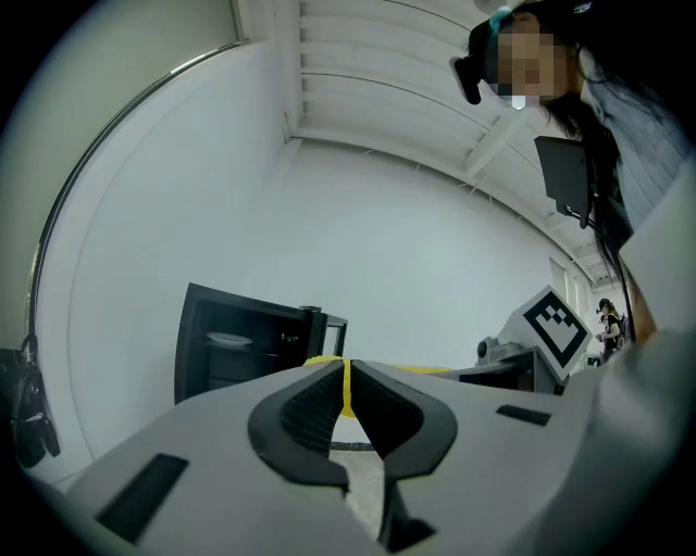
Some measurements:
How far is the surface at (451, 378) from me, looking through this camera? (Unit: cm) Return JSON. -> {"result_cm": 9}
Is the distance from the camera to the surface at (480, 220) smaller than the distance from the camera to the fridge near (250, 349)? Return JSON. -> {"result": false}
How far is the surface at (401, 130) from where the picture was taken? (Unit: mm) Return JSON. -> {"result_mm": 1329}
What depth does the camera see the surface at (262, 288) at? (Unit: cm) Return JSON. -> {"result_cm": 109}
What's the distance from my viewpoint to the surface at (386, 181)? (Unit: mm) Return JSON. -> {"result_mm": 1465}
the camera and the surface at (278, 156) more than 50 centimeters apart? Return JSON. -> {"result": true}
